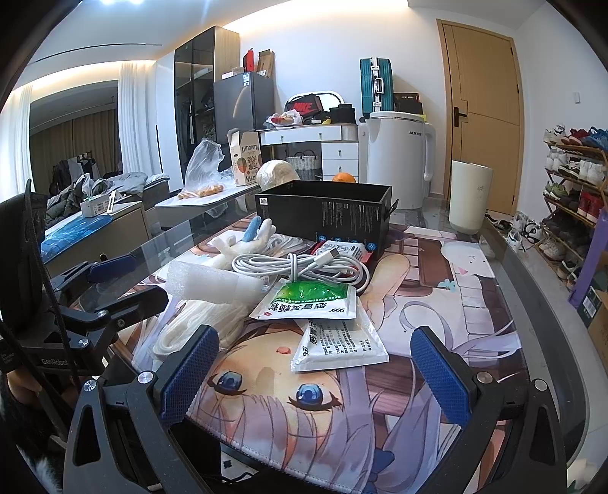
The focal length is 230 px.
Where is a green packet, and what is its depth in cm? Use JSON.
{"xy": [300, 299], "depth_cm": 20.0}
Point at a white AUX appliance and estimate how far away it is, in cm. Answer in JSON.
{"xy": [402, 143], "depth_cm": 42.7}
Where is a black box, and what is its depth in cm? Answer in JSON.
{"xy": [341, 211], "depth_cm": 27.4}
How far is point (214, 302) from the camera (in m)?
0.162
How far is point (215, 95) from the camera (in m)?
1.906
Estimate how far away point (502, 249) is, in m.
0.309
